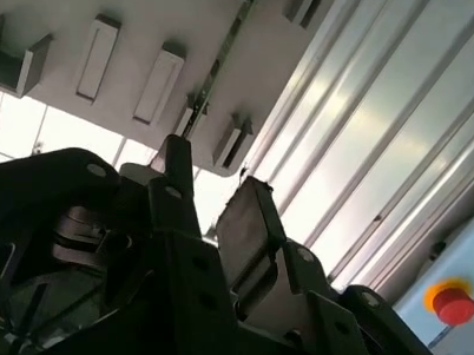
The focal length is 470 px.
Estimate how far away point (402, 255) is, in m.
0.416
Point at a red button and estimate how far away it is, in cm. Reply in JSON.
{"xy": [454, 304], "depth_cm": 36.0}
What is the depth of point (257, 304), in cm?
11.9
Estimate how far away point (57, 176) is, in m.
0.100
